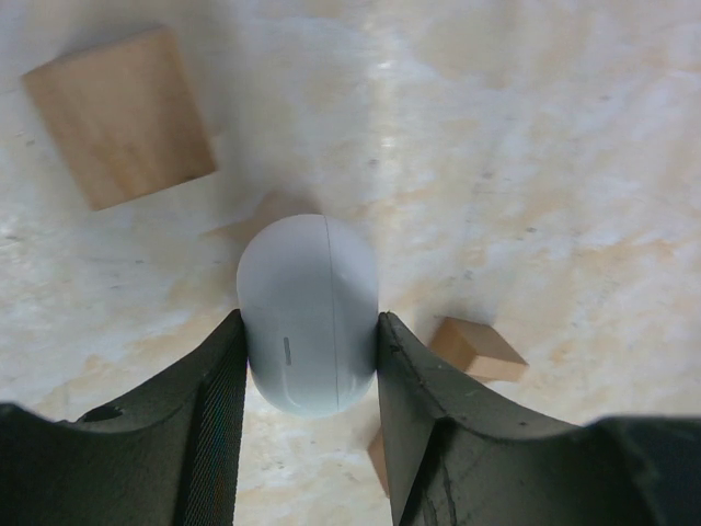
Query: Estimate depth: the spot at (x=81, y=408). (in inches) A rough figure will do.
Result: 6 inches
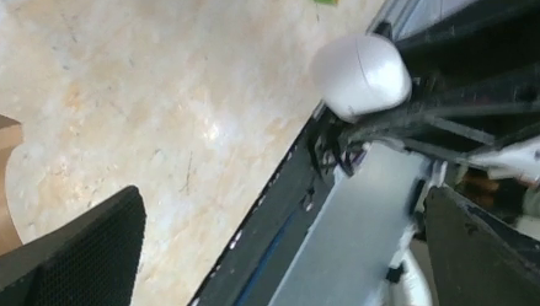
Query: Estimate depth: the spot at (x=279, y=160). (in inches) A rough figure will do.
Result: 19 inches
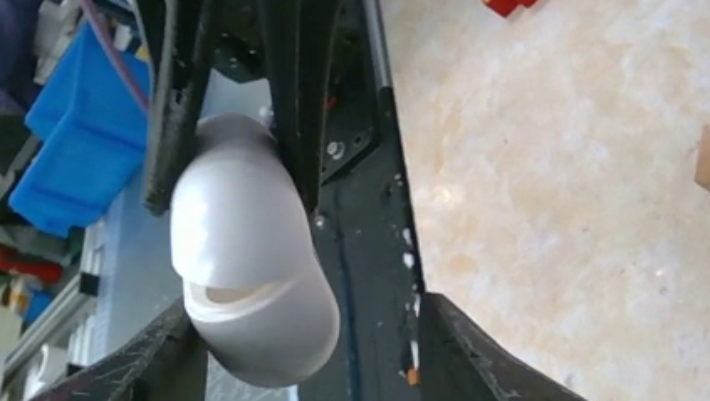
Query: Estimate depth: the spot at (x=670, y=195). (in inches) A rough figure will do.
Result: 13 inches
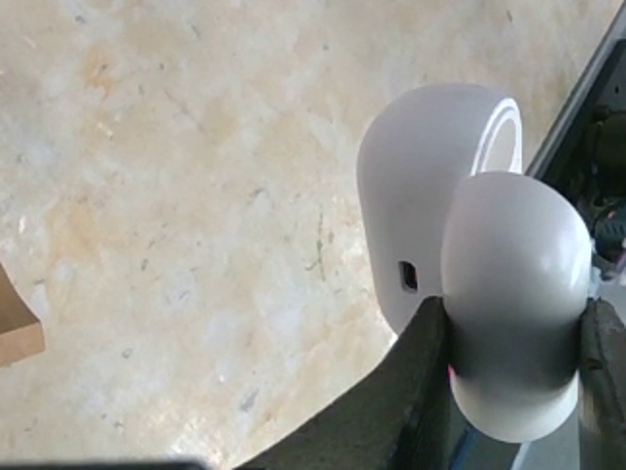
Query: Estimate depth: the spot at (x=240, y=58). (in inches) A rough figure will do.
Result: 12 inches
